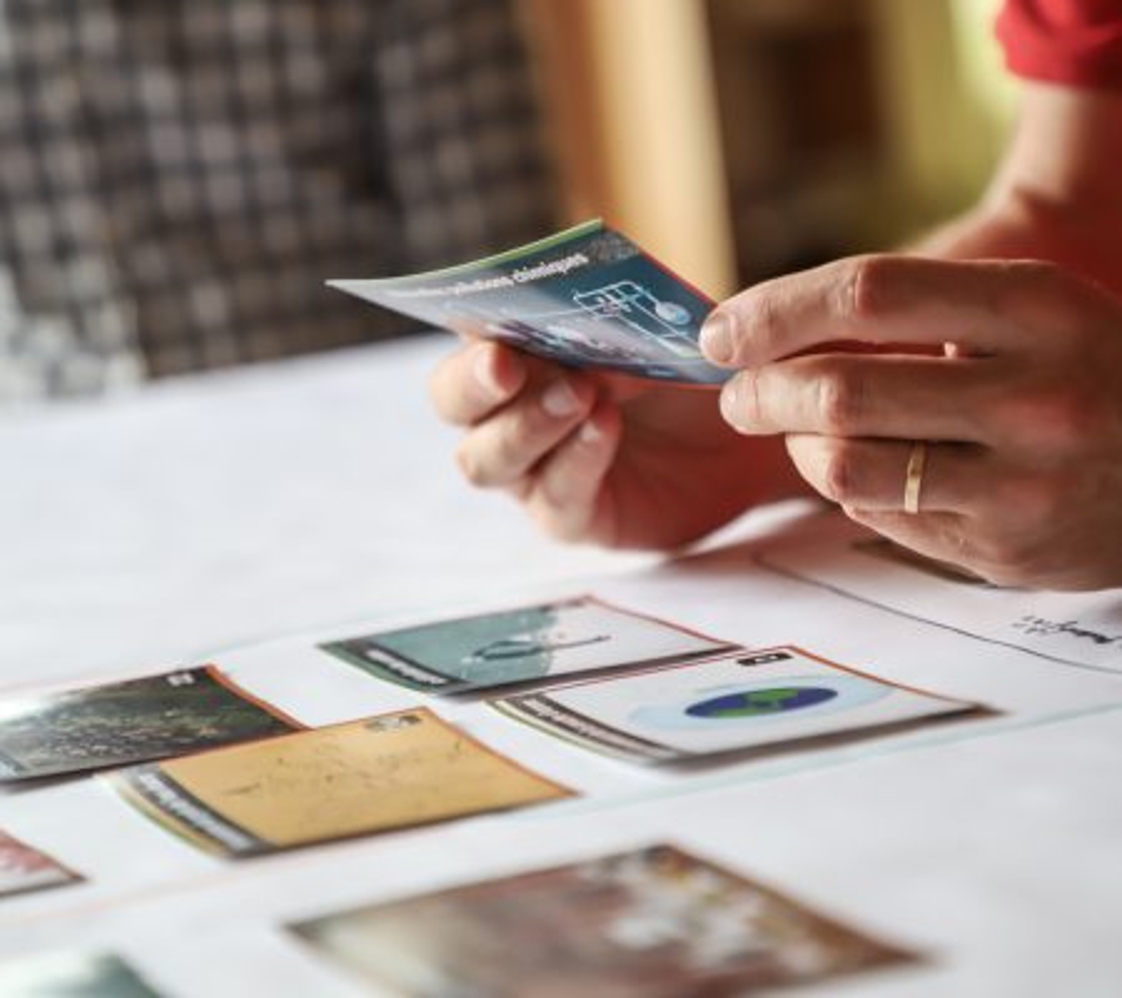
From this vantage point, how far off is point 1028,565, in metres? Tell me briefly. The distance between the lens and point 1028,565 is 0.906 m.
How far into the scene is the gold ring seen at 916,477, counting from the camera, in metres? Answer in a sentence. The z-distance from the camera to the gold ring seen at 916,477 is 0.883 m.
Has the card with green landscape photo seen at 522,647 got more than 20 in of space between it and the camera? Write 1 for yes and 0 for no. 1
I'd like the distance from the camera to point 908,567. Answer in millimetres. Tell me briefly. Point 908,567 has a depth from the camera of 1007 mm.
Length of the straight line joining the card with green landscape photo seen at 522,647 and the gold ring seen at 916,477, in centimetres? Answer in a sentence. The straight-line distance between the card with green landscape photo seen at 522,647 and the gold ring seen at 916,477 is 14.2 cm.
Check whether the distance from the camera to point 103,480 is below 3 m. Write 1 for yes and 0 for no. 1
